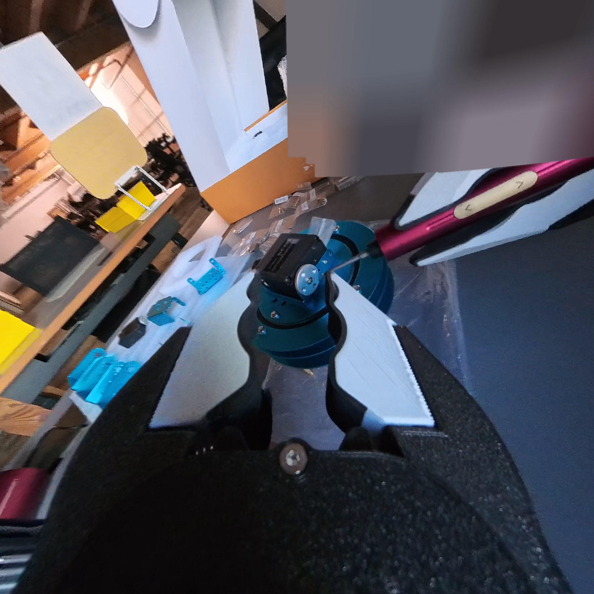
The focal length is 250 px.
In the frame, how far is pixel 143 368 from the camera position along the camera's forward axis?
0.076 metres

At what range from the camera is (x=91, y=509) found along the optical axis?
47mm

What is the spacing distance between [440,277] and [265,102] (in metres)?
0.679

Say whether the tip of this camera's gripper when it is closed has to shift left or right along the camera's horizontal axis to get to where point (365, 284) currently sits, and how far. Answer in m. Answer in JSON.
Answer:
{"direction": "right", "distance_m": 0.042}

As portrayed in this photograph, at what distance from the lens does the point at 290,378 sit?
0.228 metres

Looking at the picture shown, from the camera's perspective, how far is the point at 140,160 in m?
1.159

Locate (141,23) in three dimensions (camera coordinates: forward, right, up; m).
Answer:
(0.310, -0.193, 0.339)

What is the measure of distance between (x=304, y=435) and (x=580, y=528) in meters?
0.143

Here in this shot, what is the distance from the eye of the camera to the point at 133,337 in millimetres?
429

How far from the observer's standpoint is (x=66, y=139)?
919mm

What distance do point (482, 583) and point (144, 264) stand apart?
1.354m

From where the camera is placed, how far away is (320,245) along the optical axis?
0.542 feet

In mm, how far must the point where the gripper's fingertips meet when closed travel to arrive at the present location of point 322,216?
240

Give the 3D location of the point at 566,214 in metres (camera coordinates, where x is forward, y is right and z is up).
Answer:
(0.121, 0.131, 0.040)

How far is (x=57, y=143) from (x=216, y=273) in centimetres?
102.6

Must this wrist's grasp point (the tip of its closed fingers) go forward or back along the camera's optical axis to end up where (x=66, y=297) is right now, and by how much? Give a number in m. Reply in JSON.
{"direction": "forward", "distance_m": 0.896}

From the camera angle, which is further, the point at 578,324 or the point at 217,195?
the point at 217,195

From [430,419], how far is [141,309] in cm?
58.1

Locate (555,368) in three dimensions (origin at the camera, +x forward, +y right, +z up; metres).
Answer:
(0.141, 0.146, -0.040)

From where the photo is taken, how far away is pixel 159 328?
0.420 meters

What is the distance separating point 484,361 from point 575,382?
0.039 m

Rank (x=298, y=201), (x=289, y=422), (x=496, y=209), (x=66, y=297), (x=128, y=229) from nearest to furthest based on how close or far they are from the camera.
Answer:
1. (x=496, y=209)
2. (x=289, y=422)
3. (x=298, y=201)
4. (x=66, y=297)
5. (x=128, y=229)

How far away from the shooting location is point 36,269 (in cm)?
149.4

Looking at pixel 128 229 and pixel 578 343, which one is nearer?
pixel 578 343

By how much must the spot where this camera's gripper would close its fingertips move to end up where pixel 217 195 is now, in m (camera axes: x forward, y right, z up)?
(0.344, -0.157, 0.188)

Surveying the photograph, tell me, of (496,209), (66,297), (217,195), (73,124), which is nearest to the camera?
(496,209)
